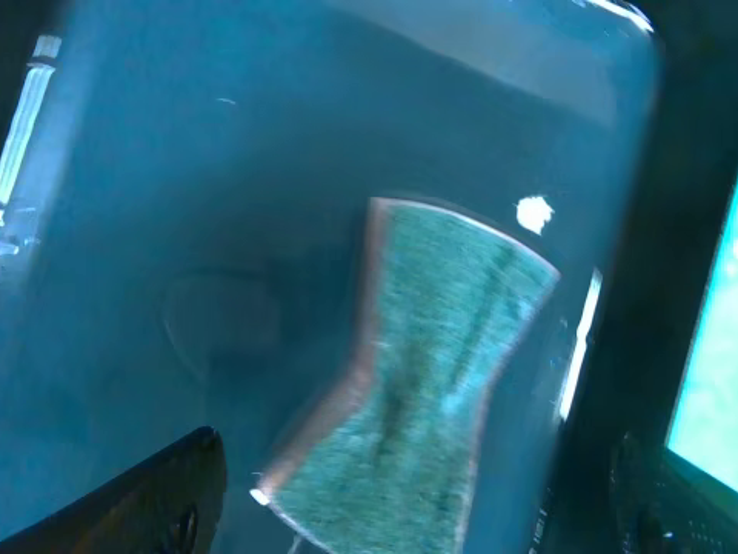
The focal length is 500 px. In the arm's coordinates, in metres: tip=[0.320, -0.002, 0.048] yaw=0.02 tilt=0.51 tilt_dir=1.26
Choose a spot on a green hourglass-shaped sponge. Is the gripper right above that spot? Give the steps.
Green hourglass-shaped sponge: at (420, 370)
Spot straight below the gripper: (391, 408)
Error right in the image ≈ 0.008 m
Error up in the image ≈ 0.010 m
Image right, in the arm's axes = (cos(yaw), sin(yaw)) = (cos(0.02), sin(0.02)) = (1.000, 0.020)
Image up, in the arm's axes = (-sin(yaw), cos(yaw)) = (-0.020, 1.000)
Move = error right · image right + error up · image up = 0.008 · (1.000, 0.020) + 0.010 · (-0.020, 1.000) = (0.008, 0.010) m
Goal = tip + move = (0.320, -0.002) + (0.008, 0.010) = (0.328, 0.008) m
Distance to move = √(0.008² + 0.010²) = 0.013 m
Lined up (within 0.02 m)? 0.013 < 0.02, so yes
